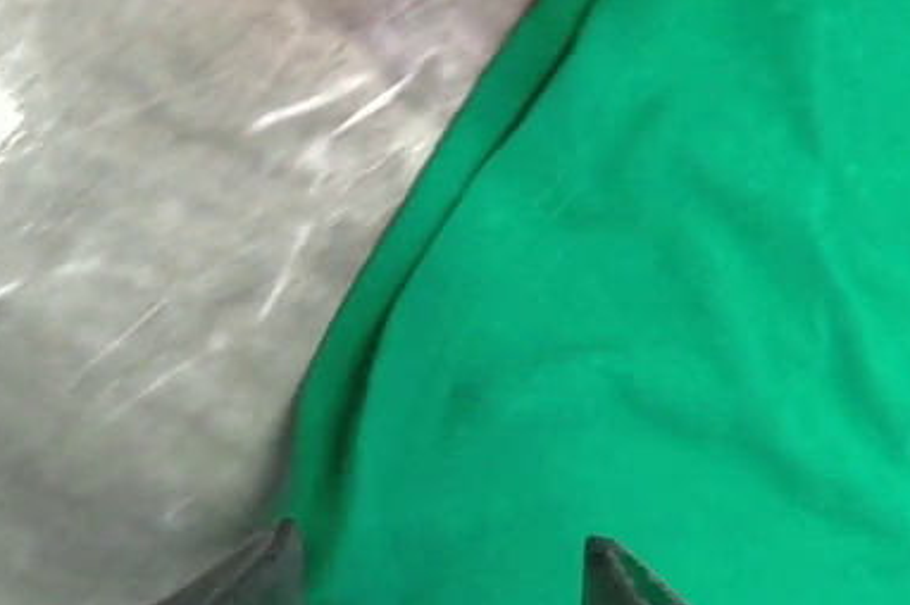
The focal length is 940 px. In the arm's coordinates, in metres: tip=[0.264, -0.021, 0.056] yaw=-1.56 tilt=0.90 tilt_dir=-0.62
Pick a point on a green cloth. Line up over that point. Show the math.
Green cloth: at (818, 282)
Where the gripper would land: (312, 494)
Gap right in the image: about 0.146 m
Gap up in the image: about 0.040 m
Image right, in the arm's axes = (cos(yaw), sin(yaw)) = (cos(-1.56), sin(-1.56)) = (0.011, -1.000)
Image up, in the arm's axes = (-sin(yaw), cos(yaw)) = (1.000, 0.011)
Move = gap right * image right + gap up * image up = 0.146 * (0.011, -1.000) + 0.040 * (1.000, 0.011) = (0.042, -0.146) m
Goal = tip + move = (0.264, -0.021) + (0.042, -0.146) = (0.306, -0.167) m
Distance to move = sqrt(0.042^2 + (-0.146)^2) = 0.152 m
Lined up before moving (within 0.02 m)? 0.152 >= 0.02, so no
